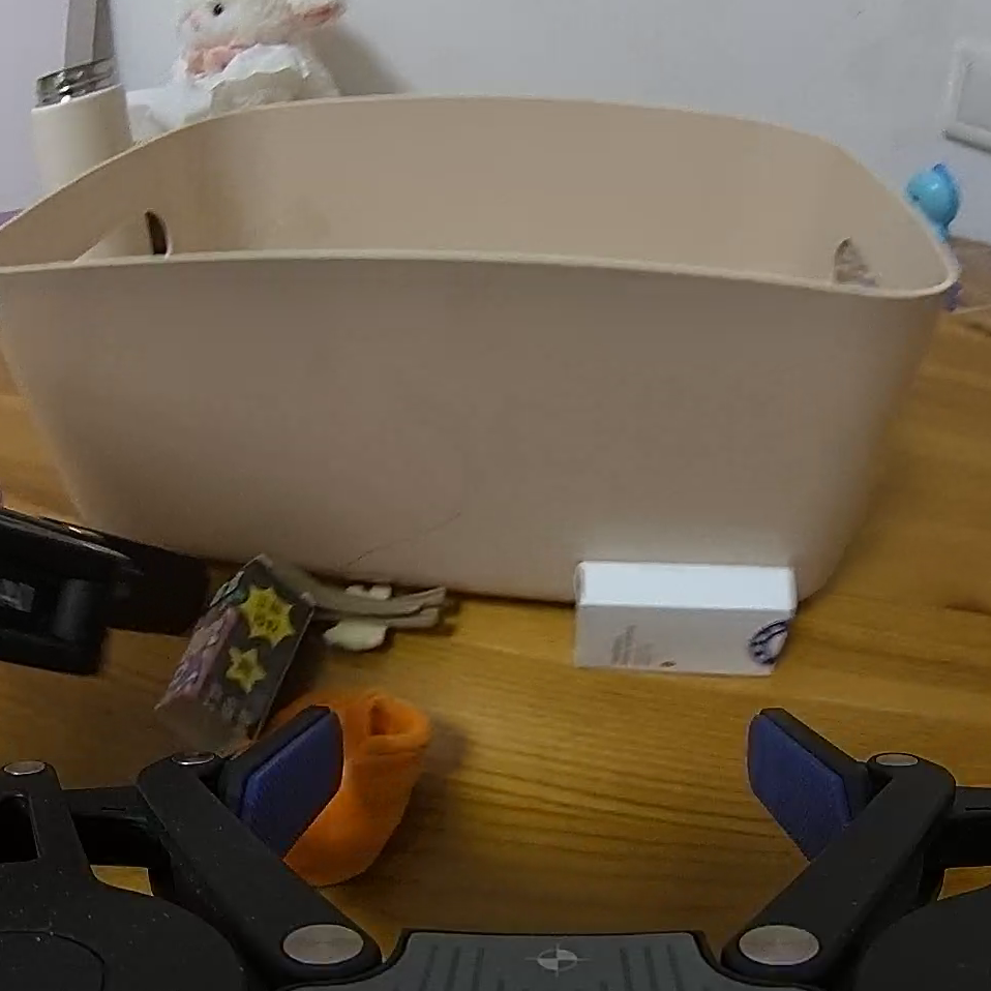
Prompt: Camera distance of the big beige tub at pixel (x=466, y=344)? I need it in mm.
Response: 166 millimeters

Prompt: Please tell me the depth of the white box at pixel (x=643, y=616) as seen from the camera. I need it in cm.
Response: 20.5 centimeters

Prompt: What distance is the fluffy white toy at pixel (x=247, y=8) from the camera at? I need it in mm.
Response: 450 millimeters

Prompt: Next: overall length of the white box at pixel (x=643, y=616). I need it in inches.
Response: 2.3 inches

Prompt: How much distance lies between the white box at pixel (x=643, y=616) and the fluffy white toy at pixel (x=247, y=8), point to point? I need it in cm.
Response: 55.5 centimeters

